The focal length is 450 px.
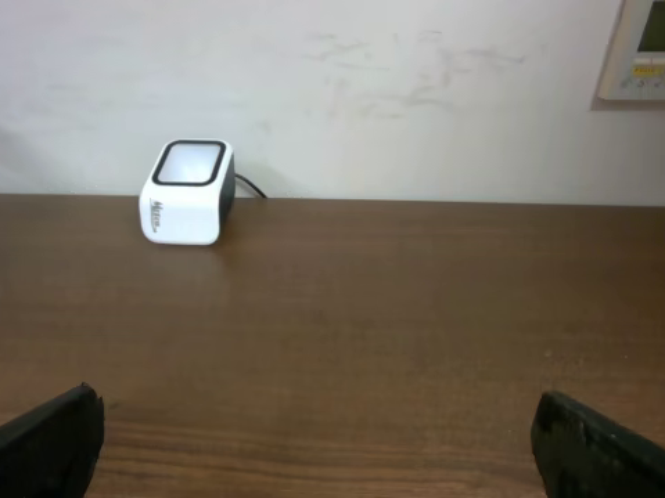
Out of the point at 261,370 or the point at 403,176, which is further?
the point at 403,176

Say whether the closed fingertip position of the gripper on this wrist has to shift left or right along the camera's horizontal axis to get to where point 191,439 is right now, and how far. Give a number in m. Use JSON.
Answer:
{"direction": "left", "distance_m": 0.086}

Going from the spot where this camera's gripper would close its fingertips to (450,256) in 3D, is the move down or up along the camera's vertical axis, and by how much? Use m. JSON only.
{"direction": "up", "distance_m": 0.026}

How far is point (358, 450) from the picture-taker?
282 millimetres

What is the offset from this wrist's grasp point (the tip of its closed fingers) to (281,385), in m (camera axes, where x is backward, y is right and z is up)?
(-0.233, -0.033, -0.065)

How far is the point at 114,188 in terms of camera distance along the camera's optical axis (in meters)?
0.632

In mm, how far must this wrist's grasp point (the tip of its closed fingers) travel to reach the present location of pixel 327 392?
238

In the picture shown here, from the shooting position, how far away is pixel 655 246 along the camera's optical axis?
1.749 feet

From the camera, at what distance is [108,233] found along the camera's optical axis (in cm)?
52.8

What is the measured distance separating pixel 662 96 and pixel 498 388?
486mm

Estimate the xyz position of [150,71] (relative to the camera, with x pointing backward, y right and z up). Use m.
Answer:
(-0.556, -0.230, 0.225)

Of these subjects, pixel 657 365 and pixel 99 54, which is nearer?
pixel 657 365

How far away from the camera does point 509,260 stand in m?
0.495

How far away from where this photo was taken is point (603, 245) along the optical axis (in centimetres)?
53.3

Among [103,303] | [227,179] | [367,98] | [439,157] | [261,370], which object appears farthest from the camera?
[439,157]

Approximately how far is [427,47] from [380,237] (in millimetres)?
239

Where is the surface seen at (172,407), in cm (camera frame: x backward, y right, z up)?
(-30.5, -11.0, -10.9)

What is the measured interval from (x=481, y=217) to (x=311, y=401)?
0.376 m

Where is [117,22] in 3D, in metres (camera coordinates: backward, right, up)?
(-0.528, -0.260, 0.274)

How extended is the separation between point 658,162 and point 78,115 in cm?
78.6

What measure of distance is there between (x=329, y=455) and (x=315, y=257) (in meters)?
0.244

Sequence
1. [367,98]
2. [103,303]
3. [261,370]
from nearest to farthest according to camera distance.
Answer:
1. [261,370]
2. [103,303]
3. [367,98]

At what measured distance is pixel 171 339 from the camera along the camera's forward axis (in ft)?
1.204

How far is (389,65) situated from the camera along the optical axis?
558 mm

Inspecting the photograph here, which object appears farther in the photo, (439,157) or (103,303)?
(439,157)

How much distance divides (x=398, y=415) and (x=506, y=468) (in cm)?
7.1

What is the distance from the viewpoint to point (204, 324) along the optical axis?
38.6cm
